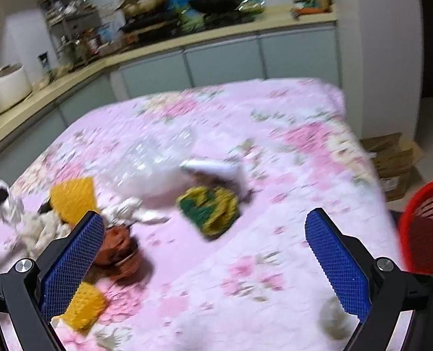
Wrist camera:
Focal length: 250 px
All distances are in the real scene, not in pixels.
Input: What is the direct line distance between point 406,151 and point 312,242? No need to be exact.
Output: around 42 inches
Input: distance from camera to point 312,242? No need to be exact.
Output: around 4 inches
Input: How far back is point 103,15 relative to point 290,235, as seen by the camera? No need to be exact.
Output: around 47 inches
